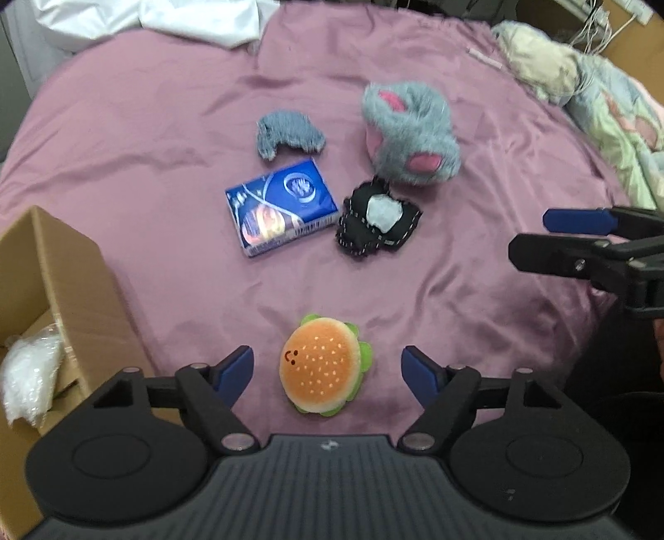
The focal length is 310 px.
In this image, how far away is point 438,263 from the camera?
0.729 ft

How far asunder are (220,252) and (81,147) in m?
0.223

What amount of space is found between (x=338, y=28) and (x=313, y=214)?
13.35 inches

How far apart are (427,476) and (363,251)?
0.576 feet

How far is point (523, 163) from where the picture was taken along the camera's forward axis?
29.7cm

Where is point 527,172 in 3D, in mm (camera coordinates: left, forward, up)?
(-232, 292, 122)

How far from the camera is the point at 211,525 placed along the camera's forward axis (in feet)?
0.116

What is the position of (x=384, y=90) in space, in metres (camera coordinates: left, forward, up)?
(-0.046, 0.218, 0.153)

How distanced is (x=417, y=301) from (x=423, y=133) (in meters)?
0.121

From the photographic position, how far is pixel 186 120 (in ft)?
0.823

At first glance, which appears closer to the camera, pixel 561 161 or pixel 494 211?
pixel 494 211

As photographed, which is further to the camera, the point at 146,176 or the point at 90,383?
the point at 146,176

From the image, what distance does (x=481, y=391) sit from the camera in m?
0.083

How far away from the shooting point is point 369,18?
365 mm

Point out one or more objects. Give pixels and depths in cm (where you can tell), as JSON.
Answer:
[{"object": "pink bedsheet", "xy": [145, 137], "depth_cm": 23.8}, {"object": "clear plastic bag", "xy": [25, 374]}, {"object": "rumpled quilt", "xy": [601, 104]}, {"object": "open cardboard box", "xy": [54, 290]}, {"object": "blue tissue pack", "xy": [281, 206], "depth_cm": 20.7}, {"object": "plush burger", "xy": [321, 365], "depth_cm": 17.3}]

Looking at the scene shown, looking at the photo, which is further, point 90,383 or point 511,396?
point 90,383

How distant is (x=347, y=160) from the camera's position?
250mm

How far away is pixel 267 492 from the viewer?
0.045 metres
